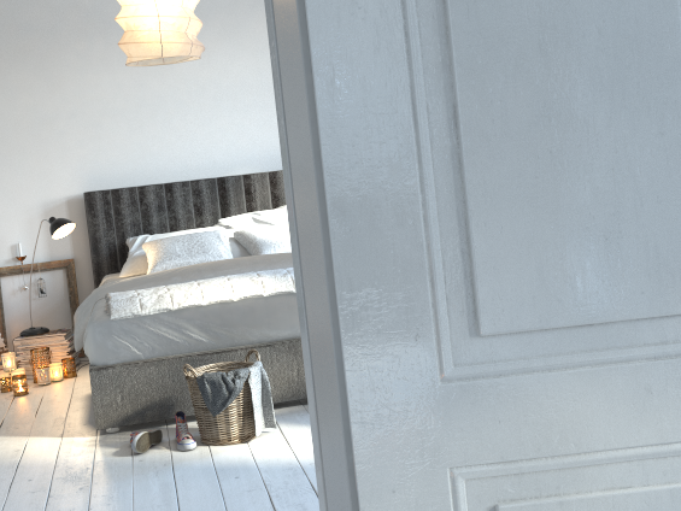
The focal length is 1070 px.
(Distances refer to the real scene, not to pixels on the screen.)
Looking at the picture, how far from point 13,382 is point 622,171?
16.6 feet

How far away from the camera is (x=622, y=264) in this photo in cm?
141

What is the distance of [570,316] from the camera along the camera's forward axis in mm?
1417

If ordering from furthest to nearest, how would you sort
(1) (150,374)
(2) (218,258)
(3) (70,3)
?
(3) (70,3)
(2) (218,258)
(1) (150,374)

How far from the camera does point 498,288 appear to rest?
1.41 meters

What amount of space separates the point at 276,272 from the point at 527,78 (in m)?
3.77

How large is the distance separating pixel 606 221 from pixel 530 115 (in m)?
0.17

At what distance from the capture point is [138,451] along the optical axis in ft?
14.6

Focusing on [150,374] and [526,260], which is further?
[150,374]

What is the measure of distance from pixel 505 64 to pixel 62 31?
582 cm

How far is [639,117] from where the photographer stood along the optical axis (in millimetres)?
1394

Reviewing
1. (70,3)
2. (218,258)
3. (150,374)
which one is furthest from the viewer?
(70,3)

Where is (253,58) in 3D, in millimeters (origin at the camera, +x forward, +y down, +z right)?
(6966, -1298, -572)

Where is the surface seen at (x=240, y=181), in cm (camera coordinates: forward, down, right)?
(686, -48, -65)

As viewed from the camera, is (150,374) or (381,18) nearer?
(381,18)

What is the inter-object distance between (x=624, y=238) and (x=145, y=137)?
5753 mm

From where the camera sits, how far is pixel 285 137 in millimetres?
1709

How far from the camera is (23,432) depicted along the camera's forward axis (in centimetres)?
506

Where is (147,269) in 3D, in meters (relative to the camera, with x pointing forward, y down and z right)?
(6.35, 0.08, -1.15)

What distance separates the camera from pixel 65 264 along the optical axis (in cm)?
681

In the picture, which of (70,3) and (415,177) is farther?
(70,3)

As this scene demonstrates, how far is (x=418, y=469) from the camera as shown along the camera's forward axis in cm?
143

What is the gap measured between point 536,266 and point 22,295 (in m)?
5.87
